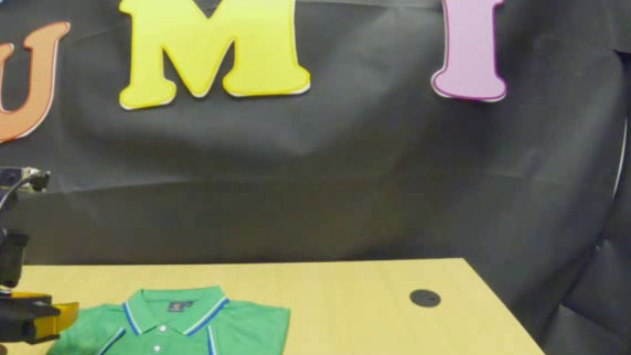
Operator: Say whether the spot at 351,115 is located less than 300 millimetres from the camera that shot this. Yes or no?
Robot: no
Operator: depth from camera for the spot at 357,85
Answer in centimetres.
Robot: 58.4
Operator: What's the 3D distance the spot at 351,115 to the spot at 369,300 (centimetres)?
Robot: 35.4
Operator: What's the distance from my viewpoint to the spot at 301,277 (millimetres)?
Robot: 615
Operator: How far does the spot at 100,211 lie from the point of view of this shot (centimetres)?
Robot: 62.3
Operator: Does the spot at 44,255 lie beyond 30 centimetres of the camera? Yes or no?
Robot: yes
